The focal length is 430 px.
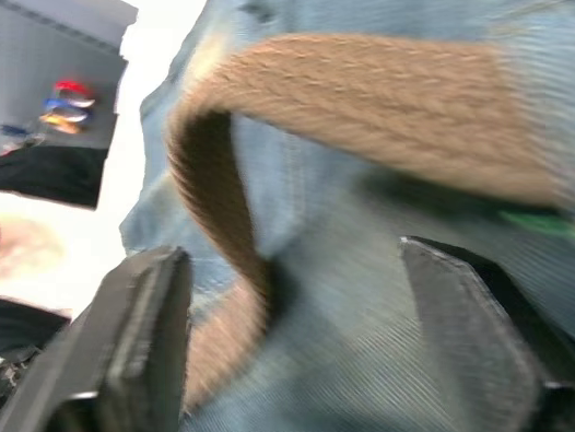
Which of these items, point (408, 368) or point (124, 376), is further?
point (408, 368)

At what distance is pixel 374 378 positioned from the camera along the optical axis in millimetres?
111

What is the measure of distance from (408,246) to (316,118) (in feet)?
0.11

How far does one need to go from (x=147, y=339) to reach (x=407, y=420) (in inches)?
2.75

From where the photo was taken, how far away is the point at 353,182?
13.0cm

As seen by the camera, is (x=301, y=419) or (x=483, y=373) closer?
(x=483, y=373)

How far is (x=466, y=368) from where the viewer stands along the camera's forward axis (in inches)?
2.95

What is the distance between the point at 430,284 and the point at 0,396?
0.21 meters

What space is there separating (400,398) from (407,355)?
0.01 metres

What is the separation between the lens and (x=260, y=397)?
0.14m

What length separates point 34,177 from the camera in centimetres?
94.2

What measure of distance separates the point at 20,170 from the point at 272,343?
102.5 centimetres

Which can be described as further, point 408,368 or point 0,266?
point 0,266

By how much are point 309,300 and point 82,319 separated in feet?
0.27

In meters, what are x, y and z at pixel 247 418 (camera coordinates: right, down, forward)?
(-0.014, 0.070, 0.145)

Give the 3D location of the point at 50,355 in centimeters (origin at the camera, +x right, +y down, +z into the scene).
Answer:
(-3.5, 2.1, 6.1)

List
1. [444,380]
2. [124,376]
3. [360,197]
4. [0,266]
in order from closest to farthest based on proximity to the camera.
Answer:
[124,376] < [444,380] < [360,197] < [0,266]

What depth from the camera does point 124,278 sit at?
0.07m

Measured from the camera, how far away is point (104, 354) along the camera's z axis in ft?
0.19

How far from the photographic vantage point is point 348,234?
0.426ft

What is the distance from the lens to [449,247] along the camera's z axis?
3.37 inches

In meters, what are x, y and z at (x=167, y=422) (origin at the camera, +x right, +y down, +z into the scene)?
(-0.019, 0.033, 0.066)

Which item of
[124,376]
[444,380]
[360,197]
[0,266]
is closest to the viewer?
[124,376]
